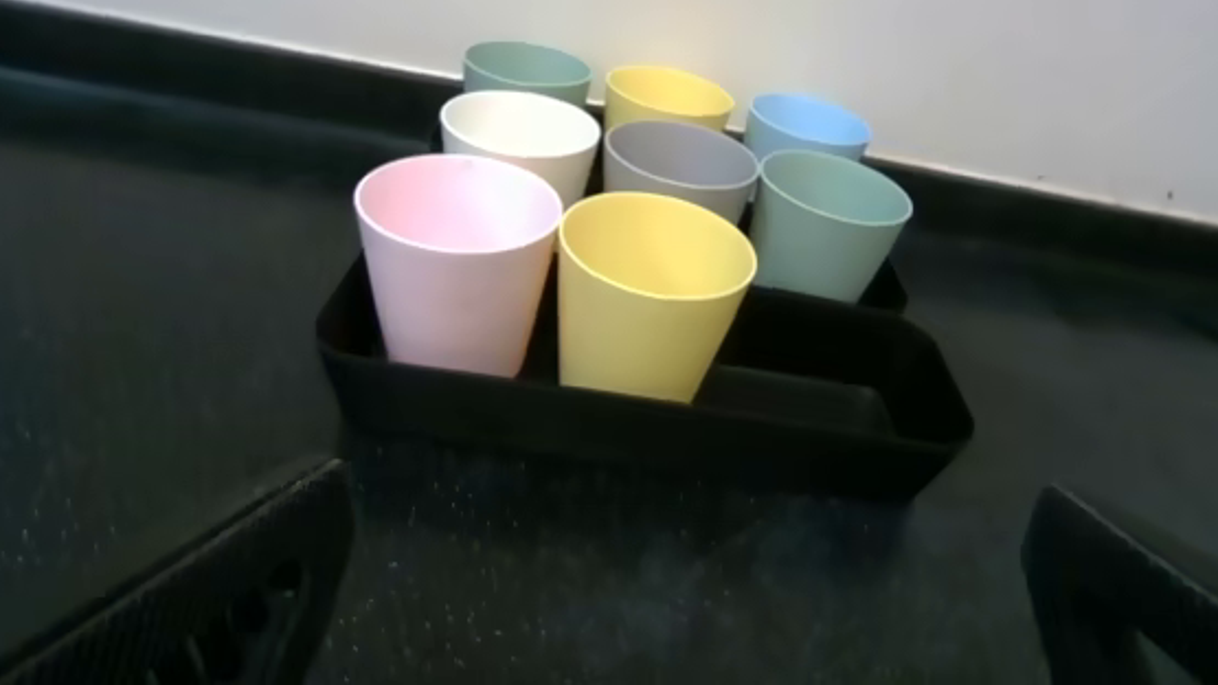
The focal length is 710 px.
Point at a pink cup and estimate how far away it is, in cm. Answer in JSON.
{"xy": [459, 211], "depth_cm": 30.2}
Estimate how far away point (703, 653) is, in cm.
23.0
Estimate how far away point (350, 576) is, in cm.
22.9
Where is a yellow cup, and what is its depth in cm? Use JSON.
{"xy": [655, 255], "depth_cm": 30.0}
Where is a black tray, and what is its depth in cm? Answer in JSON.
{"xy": [859, 409], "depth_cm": 34.4}
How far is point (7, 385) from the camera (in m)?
0.269
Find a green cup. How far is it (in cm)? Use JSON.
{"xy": [806, 181], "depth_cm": 37.7}
